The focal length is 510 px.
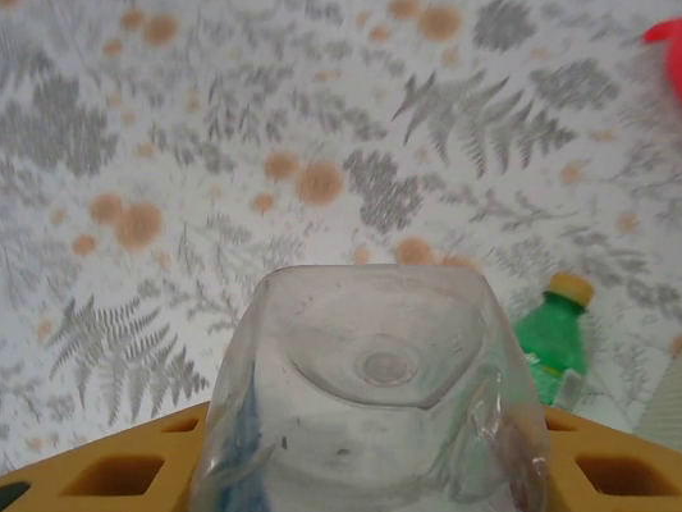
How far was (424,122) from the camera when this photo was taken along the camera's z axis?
44.4 cm

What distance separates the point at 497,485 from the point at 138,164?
0.49 meters

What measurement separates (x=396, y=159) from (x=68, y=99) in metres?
0.36

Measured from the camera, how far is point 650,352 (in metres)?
0.35

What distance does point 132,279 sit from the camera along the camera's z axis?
1.505 ft

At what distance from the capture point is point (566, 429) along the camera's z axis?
0.08 metres

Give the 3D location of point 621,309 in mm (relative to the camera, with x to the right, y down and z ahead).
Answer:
(210, 40, 367)

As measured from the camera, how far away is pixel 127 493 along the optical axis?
7.6cm

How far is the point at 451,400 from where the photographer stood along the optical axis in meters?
0.07

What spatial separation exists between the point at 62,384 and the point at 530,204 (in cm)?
42.4

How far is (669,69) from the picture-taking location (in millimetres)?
397

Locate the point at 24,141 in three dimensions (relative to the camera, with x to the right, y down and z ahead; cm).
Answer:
(-32.6, -11.8, 53.1)

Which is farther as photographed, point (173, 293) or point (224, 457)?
point (173, 293)

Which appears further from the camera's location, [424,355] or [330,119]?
[330,119]

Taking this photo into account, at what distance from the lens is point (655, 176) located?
388 mm

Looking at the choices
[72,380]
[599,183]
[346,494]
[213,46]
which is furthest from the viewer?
[213,46]

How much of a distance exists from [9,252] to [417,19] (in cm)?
45.0

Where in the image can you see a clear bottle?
(372, 411)
